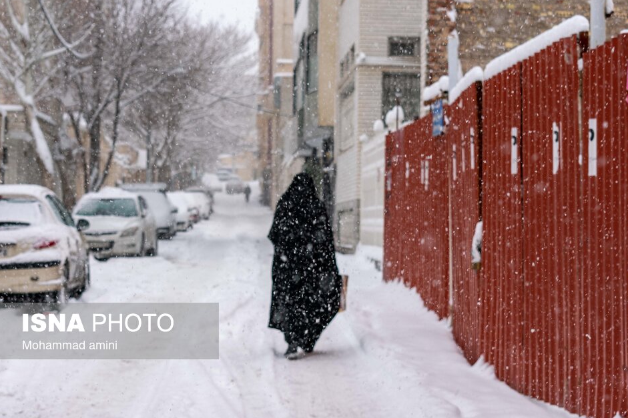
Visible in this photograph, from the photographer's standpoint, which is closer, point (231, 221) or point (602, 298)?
point (602, 298)

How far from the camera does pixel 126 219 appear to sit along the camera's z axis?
2144 cm

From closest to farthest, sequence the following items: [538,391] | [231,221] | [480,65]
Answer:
1. [538,391]
2. [480,65]
3. [231,221]

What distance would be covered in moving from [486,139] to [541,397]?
2454mm

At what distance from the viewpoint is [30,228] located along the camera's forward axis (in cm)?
1137

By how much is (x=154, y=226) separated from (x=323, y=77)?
784 cm

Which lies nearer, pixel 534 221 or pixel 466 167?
pixel 534 221

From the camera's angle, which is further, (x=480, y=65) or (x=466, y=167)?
(x=480, y=65)

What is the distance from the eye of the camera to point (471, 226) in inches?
322

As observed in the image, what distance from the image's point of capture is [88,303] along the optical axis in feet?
40.4

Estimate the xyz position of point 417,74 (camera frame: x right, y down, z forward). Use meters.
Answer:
(2.65, -3.45, 22.56)

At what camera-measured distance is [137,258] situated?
69.6ft

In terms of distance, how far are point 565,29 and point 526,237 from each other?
1.54 meters

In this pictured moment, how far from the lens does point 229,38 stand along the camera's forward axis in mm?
40823

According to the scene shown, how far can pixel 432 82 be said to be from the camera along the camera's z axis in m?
15.8

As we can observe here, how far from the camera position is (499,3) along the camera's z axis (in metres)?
15.6

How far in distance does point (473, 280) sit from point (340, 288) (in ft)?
5.03

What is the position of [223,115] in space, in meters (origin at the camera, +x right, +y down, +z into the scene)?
(-5.95, -6.22, 58.35)

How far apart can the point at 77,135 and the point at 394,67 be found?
37.7 feet

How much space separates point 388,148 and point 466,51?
2.23 m

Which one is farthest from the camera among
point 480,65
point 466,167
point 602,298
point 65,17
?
point 65,17

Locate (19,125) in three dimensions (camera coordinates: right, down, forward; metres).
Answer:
(-10.55, -3.01, 31.64)

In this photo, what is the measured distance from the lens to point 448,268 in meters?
9.89
